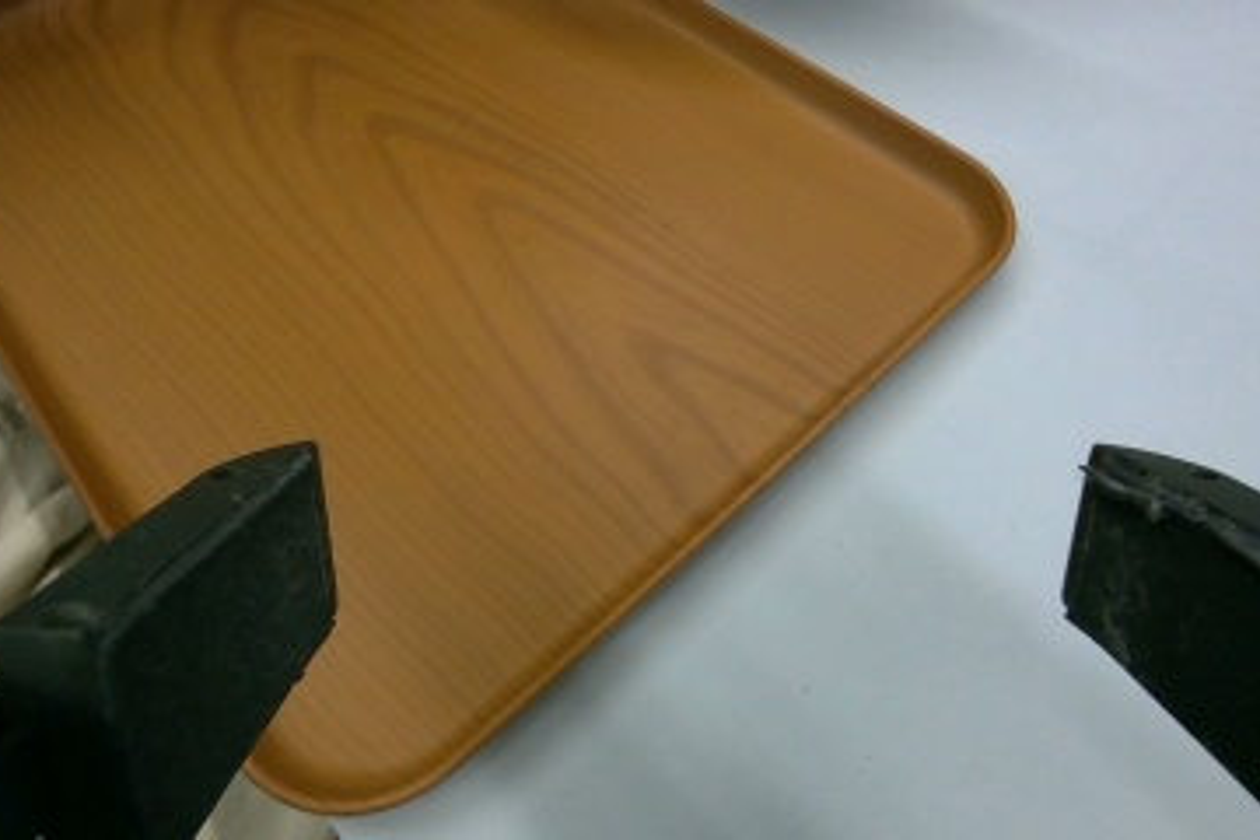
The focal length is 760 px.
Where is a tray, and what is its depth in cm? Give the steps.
Location: (526, 246)
Edge pixels: (68, 464), (762, 42)
Size in the image = sqrt((762 - 68)**2 + (464 - 42)**2) = 812 px
Real size ~ 26.7 cm
Distance from the camera = focal length * real size / size in the image = 760 * 26.7 / 812 = 25.0 cm
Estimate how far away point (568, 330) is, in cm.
23.0
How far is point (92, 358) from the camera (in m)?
0.23
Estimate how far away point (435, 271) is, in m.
0.24
